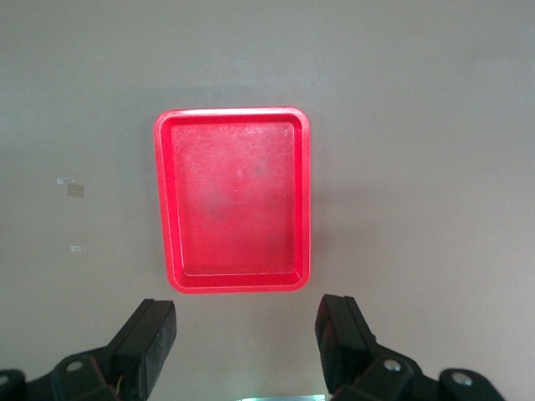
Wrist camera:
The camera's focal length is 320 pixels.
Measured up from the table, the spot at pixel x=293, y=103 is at 0 centimetres.
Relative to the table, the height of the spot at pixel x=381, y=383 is 46 centimetres.
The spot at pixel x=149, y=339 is 42 centimetres above the table.
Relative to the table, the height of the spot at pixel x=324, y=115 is 0 centimetres.
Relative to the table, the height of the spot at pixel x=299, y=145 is 2 centimetres.
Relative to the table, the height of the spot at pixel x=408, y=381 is 46 centimetres.
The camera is 58 centimetres above the table.
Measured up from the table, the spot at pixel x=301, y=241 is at 2 centimetres.
